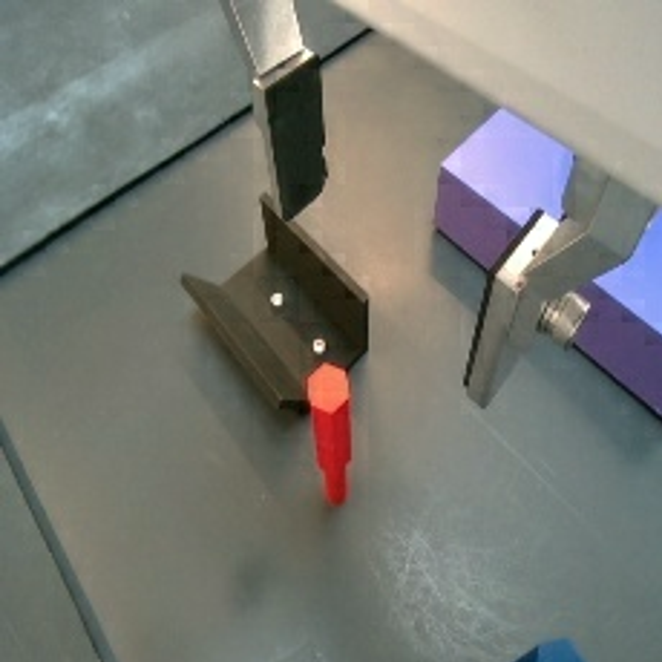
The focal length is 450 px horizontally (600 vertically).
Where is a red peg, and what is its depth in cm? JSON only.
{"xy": [329, 390], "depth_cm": 22.7}
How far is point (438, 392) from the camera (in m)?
0.345
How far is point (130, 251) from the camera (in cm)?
40.6
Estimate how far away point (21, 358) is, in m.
0.356
